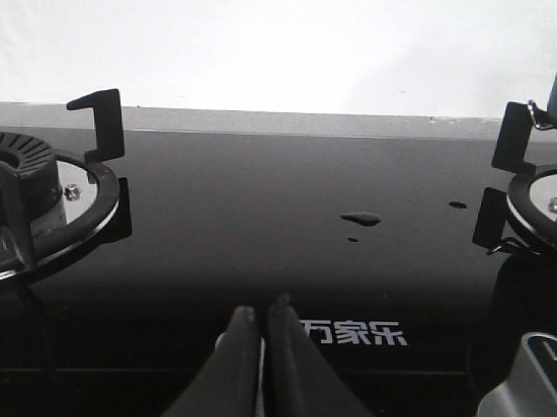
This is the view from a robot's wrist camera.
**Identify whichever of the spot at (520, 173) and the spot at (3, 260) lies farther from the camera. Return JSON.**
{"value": "spot at (520, 173)"}

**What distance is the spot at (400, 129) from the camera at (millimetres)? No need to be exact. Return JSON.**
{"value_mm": 516}

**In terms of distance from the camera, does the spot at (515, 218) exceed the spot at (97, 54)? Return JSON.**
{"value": false}

